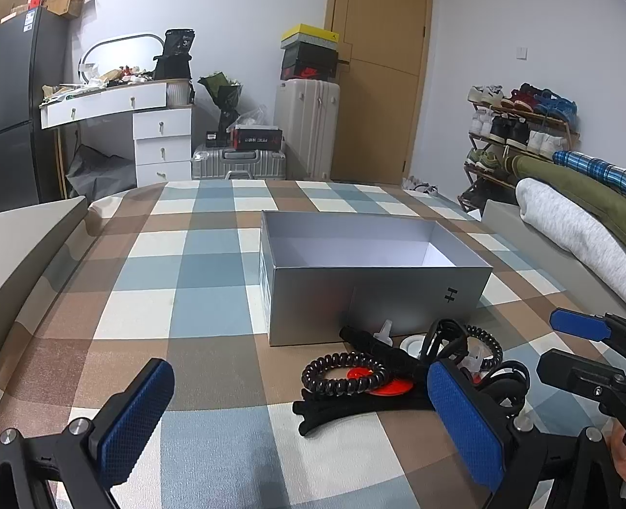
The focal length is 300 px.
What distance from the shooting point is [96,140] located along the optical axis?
5.288ft

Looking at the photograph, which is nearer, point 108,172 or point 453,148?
point 108,172

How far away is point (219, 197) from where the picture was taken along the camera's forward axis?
1.542ft

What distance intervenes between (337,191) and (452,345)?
45.2 centimetres

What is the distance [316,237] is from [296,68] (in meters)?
1.671

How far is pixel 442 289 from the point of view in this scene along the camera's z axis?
0.210m

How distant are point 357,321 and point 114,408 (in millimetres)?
171

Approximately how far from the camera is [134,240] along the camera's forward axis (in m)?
0.314

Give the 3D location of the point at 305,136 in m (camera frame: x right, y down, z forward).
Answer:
(-0.038, -0.684, 1.634)

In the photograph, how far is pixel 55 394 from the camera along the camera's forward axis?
12.4 cm

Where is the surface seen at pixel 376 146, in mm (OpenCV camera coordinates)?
(530, -897, 2327)

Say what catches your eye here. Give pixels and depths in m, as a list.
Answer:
- silver box (373, 280): 0.195 m
- checked bedspread (203, 256): 0.303 m
- white dresser (162, 125): 1.391 m

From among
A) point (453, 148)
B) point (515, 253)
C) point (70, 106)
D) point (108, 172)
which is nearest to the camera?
point (515, 253)

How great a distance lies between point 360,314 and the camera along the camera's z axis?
20.6cm

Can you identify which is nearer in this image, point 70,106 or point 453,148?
point 70,106

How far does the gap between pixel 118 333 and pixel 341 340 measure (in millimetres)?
172

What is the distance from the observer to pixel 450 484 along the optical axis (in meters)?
0.118

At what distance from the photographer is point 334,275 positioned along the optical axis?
0.613 feet
